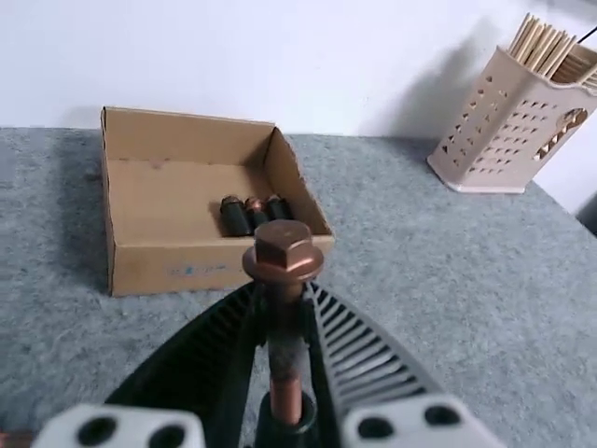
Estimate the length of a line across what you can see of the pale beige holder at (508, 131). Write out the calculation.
Physical span: about 15.5 cm
Edges: (474, 192), (546, 79)
Apparent span = sqrt((546 - 474)^2 + (192 - 79)^2) = 134 px
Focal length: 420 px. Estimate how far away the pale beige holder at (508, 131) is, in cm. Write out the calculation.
Depth = focal length * physical span / apparent span = 420 * 15.5 / 134 = 48.6 cm
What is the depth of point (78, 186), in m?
0.341
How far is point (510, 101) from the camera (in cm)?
44.8
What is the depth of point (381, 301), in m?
0.354
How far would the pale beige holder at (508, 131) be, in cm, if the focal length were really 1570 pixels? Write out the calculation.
Depth = focal length * physical span / apparent span = 1570 * 15.5 / 134 = 181.6 cm
